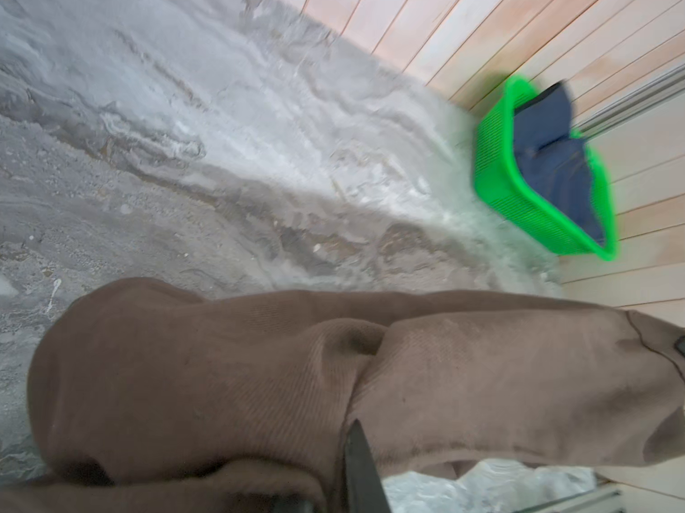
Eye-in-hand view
Taking 1000 mm as the threshold, is the surface at (644, 168) beyond it from the camera? Write 1 for yes and 0 for no. Answer: 0
How much greater is the camera distance to the surface at (655, 168) than to the surface at (290, 11)? Use millimeters. Answer: The depth gap between the surface at (290, 11) and the farther surface at (655, 168) is 197 mm.
What's the camera-distance offset of the surface at (358, 229) beyond the surface at (118, 249)? Use millimeters. Answer: The additional distance from the camera to the surface at (358, 229), beyond the surface at (118, 249), is 162 mm.
What depth does the camera see the surface at (400, 259) at? Use millimeters. Answer: The z-distance from the camera to the surface at (400, 259) is 477 mm.
